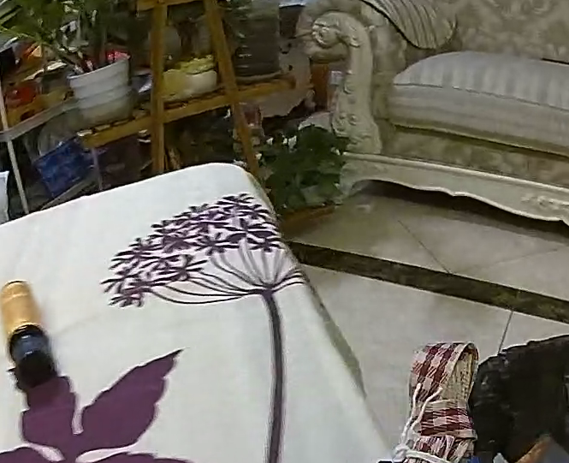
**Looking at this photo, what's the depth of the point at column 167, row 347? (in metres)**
0.233 metres.

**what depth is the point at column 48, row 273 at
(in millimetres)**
317 millimetres.

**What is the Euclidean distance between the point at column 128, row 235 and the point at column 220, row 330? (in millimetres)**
136 millimetres.

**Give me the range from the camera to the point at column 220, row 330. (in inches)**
9.3 inches.

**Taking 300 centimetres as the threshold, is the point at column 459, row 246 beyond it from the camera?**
Nope.

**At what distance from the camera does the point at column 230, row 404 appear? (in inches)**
7.7 inches.

